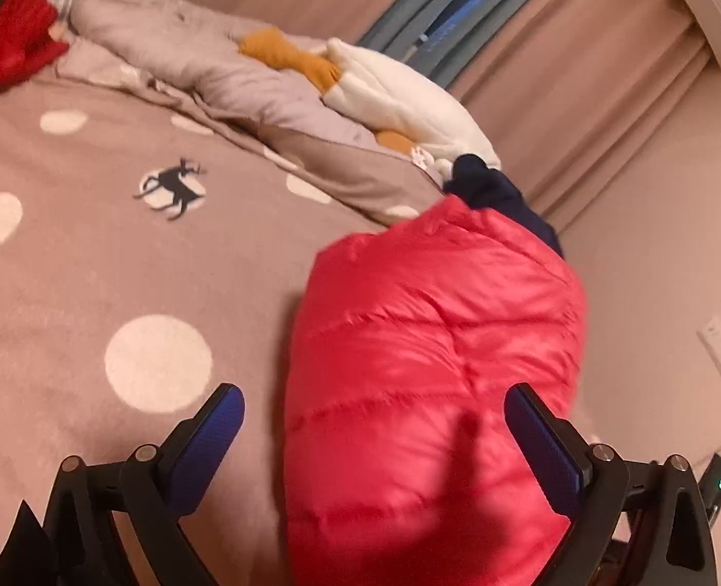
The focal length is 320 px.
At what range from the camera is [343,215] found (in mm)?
414

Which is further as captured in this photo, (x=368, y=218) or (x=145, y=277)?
(x=368, y=218)

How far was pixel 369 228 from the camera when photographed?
438 mm

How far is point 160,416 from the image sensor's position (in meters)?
0.141

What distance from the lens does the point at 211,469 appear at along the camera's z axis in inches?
3.09

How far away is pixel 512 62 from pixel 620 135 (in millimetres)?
636

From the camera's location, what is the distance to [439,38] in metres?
0.879

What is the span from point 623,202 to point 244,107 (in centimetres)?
151.3

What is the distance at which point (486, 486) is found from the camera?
10.9cm

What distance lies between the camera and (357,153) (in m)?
0.407

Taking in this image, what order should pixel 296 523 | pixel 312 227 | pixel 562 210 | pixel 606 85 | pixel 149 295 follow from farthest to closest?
pixel 562 210 → pixel 606 85 → pixel 312 227 → pixel 149 295 → pixel 296 523

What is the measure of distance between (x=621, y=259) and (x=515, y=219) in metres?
0.889

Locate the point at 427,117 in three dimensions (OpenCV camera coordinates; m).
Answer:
(0.131, -0.354, 0.560)

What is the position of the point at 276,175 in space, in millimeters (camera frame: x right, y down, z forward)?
(-109, -150, 377)

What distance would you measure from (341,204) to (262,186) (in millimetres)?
124

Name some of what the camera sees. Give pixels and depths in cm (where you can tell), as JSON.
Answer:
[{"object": "grey blanket", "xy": [199, 57], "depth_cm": 37.3}, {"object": "red puffer jacket", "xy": [429, 385]}, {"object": "brown polka-dot bedspread", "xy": [96, 262]}]

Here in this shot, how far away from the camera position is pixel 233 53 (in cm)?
49.7
